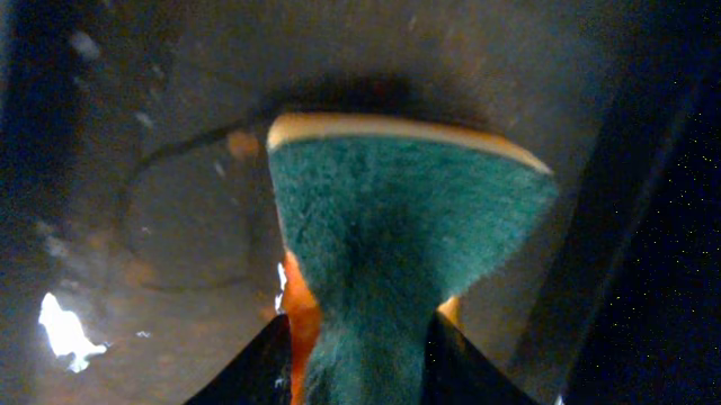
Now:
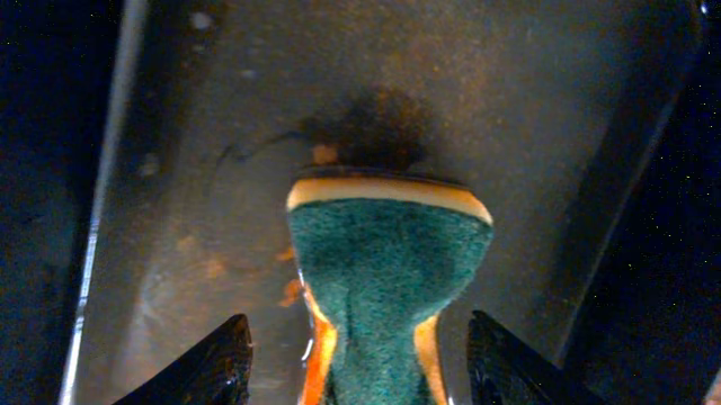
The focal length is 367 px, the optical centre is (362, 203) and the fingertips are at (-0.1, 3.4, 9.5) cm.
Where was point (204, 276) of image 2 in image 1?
[125, 288]
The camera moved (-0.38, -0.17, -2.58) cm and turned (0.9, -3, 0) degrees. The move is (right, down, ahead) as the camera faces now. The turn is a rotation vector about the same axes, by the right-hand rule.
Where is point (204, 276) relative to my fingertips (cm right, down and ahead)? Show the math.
Match in image 1: (125, 288)
Lens distortion: small
Without the rotation = (125, 288) rotated by (-0.9, 3, 0) degrees = (151, 291)
Shift in x = 151 - 204 = -53 px
Pixels from centre = 151 - 362 = -211 px
Depth = (focal length * move right - pixels from centre * move ahead) / shift = (367 * (-0.38) - (-211) * (-2.58)) / (-53) = (-139.46 - 544.38) / (-53) = -683.84 / (-53) = 12.9 cm
Right of the camera = (x - centre x) * depth / focal length = (204 - 362) * 12.9 / 367 = -5.6 cm
Down from the camera = (y - centre y) * depth / focal length = (276 - 203) * 12.9 / 367 = 2.6 cm
From the fingertips = (right, down, depth) - fingertips = (-5.6, 2.6, 12.9) - (-0.1, 3.4, 9.5) = (-5.5, -0.8, 3.4) cm
Would the fingertips close on that exact spot? no
